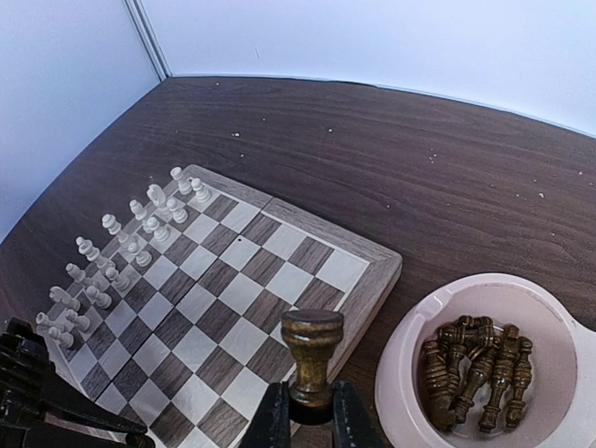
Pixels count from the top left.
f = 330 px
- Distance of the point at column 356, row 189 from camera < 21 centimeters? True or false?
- False
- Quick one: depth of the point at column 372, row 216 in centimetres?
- The point at column 372, row 216 sits about 32.7 centimeters away.
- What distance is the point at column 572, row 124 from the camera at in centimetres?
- Close to 36.3 centimeters.
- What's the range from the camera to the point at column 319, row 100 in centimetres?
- Roughly 48.9 centimeters.
